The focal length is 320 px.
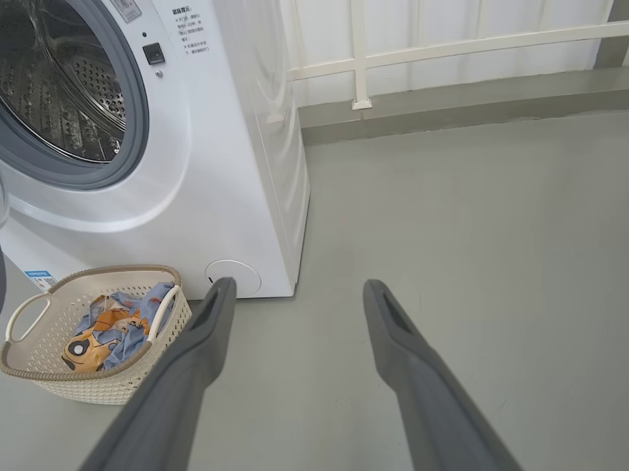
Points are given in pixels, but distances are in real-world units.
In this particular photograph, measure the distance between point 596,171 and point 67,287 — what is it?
3.861ft

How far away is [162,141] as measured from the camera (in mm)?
438

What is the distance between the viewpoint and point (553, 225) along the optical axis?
26.41 inches

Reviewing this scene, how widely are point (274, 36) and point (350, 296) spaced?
494mm

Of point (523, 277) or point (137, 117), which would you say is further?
point (523, 277)

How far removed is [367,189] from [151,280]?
58.6 cm

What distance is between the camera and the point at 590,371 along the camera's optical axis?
17.48 inches

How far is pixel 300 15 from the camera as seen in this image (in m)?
1.047

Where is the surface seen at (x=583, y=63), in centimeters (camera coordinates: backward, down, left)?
(-111.9, -58.9, -92.0)

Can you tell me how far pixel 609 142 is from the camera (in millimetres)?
862

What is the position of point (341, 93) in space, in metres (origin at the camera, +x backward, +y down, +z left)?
(-1.214, -0.534, -0.101)

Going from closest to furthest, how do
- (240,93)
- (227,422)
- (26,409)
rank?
1. (240,93)
2. (227,422)
3. (26,409)

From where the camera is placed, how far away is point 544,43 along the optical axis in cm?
99.7

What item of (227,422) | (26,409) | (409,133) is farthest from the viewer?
(409,133)

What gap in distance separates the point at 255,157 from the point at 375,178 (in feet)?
1.839

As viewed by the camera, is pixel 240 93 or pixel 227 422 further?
pixel 227 422

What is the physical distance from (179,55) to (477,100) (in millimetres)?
1006

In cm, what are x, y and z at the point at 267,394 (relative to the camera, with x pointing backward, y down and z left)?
(-48.5, 24.3, 7.2)

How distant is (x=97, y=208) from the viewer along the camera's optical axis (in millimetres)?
518

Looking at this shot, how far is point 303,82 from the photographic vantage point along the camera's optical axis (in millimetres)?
1198

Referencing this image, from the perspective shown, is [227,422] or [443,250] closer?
[227,422]

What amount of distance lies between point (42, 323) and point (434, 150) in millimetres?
1052

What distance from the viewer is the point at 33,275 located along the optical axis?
623 millimetres
